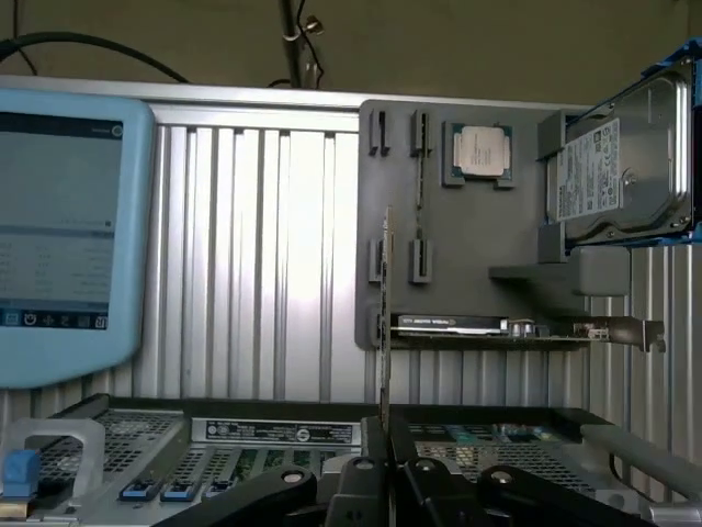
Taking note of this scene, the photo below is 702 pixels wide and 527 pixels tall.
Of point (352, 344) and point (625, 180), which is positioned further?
point (352, 344)

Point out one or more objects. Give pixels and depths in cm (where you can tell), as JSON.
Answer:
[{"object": "open computer case", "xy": [274, 423], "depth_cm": 35.5}, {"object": "long expansion card", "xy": [494, 327], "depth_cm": 30.1}, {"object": "hard drive", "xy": [625, 165], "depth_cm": 28.3}, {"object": "ram", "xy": [385, 318]}, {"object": "blue-framed screen", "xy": [60, 236], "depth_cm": 33.0}, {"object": "processor chip", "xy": [479, 150], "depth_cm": 36.9}]

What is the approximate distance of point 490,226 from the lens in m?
0.382

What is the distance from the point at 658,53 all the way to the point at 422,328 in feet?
5.113

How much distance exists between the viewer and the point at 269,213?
1.232 feet

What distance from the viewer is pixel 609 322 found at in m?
0.297

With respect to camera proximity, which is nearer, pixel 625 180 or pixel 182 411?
pixel 625 180

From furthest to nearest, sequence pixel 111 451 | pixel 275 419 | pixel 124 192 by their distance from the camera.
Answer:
pixel 275 419 > pixel 124 192 > pixel 111 451

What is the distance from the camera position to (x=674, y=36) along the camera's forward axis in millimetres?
1346

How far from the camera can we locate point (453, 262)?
1.242ft

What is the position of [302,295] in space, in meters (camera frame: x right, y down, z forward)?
(-0.042, 0.024, 0.376)

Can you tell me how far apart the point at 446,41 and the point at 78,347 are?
1.311 metres

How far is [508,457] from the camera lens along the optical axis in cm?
30.0

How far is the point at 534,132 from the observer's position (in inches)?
15.22

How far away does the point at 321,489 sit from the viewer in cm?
9.7

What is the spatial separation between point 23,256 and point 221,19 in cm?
114.9

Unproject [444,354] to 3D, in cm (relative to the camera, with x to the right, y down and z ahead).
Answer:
(8.4, 7.6, 38.5)

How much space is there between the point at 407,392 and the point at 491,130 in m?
0.239
